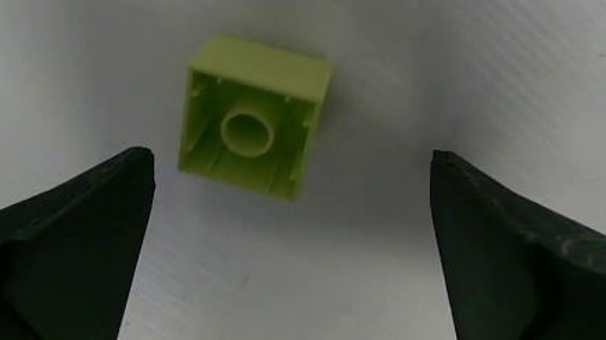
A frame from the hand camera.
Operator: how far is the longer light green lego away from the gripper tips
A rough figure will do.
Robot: approx. 1 inch
